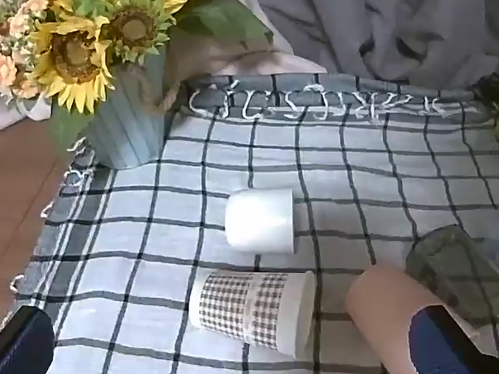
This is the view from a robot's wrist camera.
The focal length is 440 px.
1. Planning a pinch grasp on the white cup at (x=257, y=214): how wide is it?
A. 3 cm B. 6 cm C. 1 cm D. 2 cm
B. 6 cm
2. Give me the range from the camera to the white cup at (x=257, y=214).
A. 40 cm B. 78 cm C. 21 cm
A. 40 cm
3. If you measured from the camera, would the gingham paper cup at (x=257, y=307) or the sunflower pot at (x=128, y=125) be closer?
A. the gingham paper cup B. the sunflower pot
A. the gingham paper cup
